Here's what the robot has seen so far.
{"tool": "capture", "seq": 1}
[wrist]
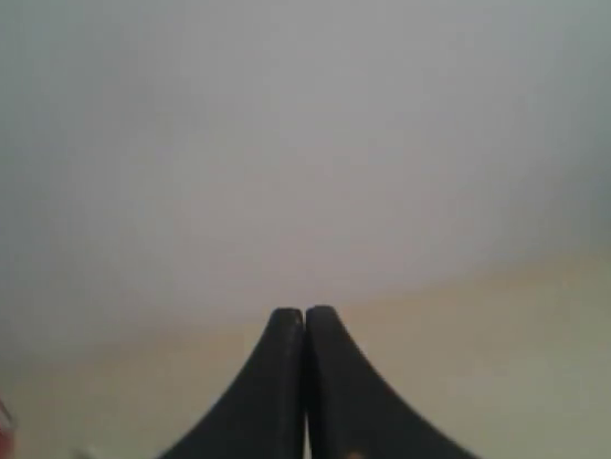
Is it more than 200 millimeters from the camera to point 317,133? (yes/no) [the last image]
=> yes
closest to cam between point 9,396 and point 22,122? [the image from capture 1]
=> Point 22,122 is closest.
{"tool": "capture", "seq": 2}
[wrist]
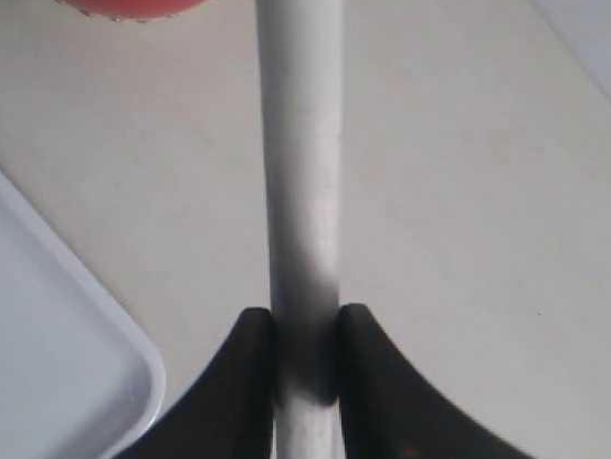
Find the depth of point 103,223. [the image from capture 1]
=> Around 576 millimeters.
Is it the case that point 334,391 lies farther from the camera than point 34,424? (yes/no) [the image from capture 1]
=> no
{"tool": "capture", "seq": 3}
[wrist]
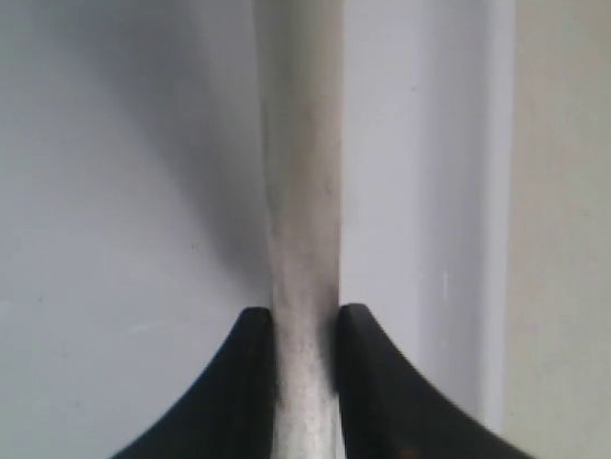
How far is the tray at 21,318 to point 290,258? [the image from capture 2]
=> About 194 millimeters apart.
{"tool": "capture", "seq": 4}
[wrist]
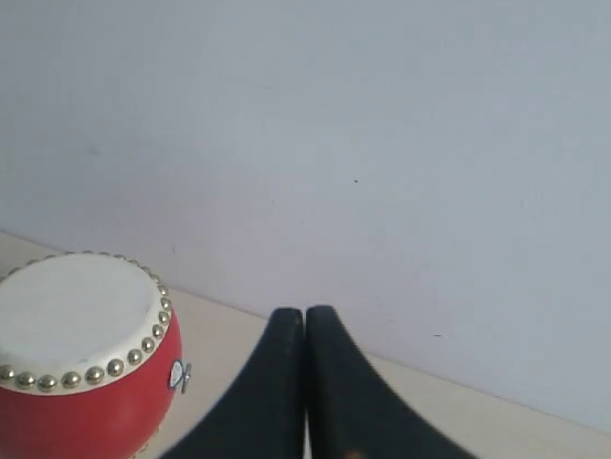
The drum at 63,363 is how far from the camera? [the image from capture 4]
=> Close to 314 millimeters.
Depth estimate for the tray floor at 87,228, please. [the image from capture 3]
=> Estimated at 122 millimeters.
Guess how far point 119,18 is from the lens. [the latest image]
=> Roughly 419 millimeters from the viewpoint.
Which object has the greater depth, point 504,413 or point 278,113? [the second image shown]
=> Point 504,413 is more distant.
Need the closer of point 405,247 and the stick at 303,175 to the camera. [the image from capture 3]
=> The stick at 303,175, I think.
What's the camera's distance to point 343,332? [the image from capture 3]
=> Roughly 105 millimeters from the viewpoint.
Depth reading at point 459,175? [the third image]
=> It's 145 millimeters away.
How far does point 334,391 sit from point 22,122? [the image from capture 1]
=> Close to 520 millimeters.
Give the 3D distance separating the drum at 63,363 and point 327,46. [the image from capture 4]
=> I'd say 263 millimeters.
